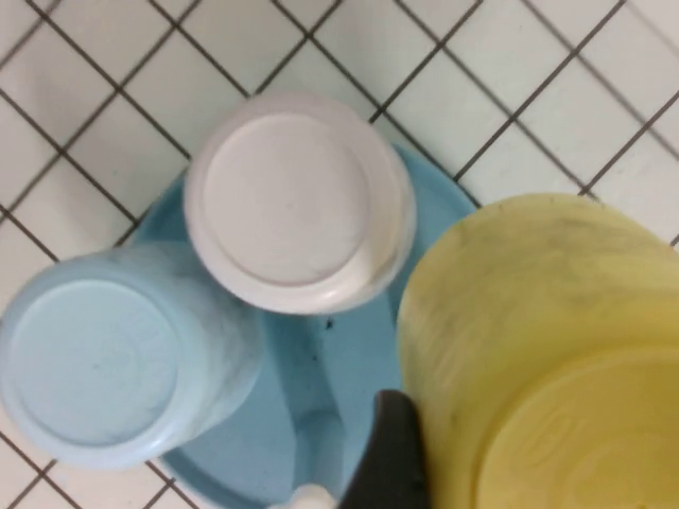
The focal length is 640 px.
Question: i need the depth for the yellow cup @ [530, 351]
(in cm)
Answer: 10 centimetres

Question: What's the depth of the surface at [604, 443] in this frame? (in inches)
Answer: 4 inches

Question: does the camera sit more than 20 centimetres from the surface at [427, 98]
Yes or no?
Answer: yes

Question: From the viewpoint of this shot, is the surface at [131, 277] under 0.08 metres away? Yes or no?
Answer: no

